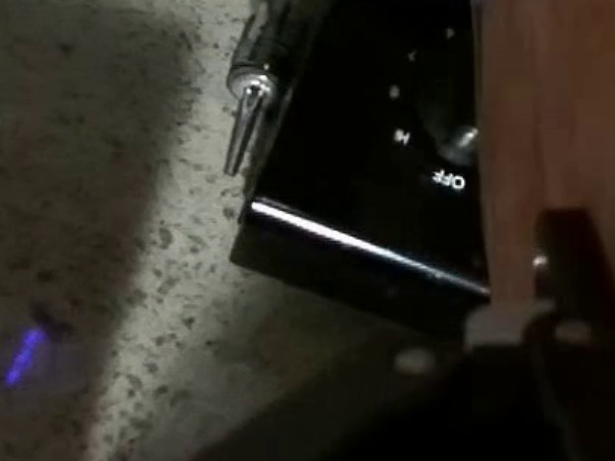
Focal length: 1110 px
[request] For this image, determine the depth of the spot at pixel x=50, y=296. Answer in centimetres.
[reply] 48.3 centimetres.
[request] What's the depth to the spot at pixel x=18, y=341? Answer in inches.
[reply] 18.6 inches.
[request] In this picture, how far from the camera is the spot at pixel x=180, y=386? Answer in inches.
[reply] 18.8 inches.
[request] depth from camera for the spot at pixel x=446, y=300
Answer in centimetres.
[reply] 42.1 centimetres.
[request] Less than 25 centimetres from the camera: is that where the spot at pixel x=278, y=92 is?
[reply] No.
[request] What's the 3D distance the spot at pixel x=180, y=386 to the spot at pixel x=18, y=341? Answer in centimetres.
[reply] 6.8 centimetres.
